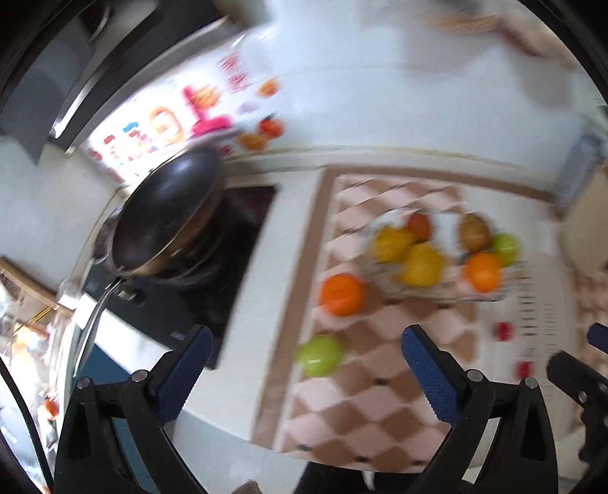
The camera is separated from the loose green apple at (x=321, y=355) by 27.7 cm.
From where the picture was taken, the patterned fruit plate at (x=490, y=295) is about 27.2 cm away.
As the crow flies, the loose orange at (x=342, y=295) to the black frying pan at (x=167, y=207) is 43.8 cm.
Checking the checked mat at (x=365, y=399) against the dark cooktop at (x=213, y=274), the one with less depth is the checked mat.
